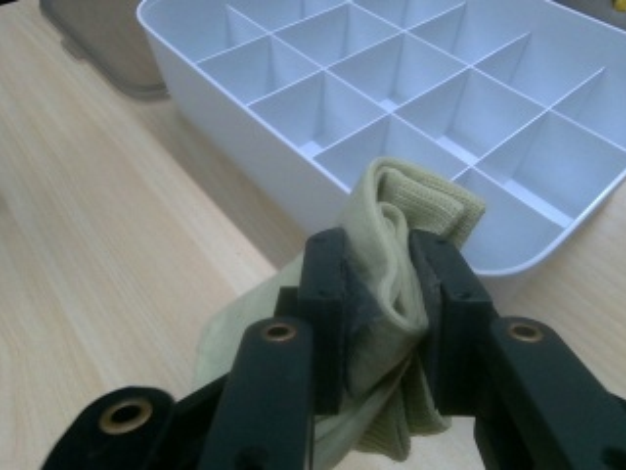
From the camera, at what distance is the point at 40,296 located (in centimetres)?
25.5

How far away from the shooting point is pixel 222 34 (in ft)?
1.152

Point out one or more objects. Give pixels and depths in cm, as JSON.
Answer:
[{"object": "folded pale yellow-green sock", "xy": [400, 243], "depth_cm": 9.5}, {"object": "tray", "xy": [216, 108], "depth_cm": 25.8}]

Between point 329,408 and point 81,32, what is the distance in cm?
46.4

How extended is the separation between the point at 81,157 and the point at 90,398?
0.181 meters

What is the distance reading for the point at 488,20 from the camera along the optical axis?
1.089 feet

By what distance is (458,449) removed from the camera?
0.200m

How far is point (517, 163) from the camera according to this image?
0.281 m

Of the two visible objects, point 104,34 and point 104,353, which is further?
point 104,34

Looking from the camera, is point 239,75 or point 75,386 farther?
point 239,75

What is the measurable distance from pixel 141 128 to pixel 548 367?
0.341 m

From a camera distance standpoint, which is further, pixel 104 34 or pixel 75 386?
pixel 104 34

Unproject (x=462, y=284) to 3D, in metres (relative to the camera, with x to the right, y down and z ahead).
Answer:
(0.027, 0.009, 0.075)

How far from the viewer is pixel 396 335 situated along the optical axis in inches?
3.13

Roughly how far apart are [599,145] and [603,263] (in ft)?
0.243

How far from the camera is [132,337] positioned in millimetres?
239

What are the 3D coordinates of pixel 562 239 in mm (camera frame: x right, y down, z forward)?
(102, 2, 167)

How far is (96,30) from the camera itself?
41.7 cm
